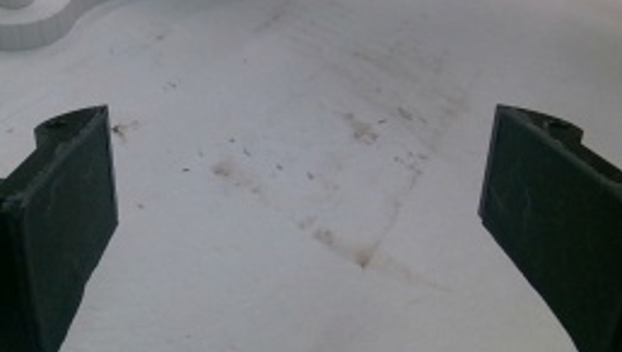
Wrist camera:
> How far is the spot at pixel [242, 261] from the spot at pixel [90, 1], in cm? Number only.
18.3
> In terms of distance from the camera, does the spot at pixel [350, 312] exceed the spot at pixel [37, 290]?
Yep.
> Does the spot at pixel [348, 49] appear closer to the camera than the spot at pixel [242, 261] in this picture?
Nope.
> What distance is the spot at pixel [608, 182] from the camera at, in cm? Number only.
8.2
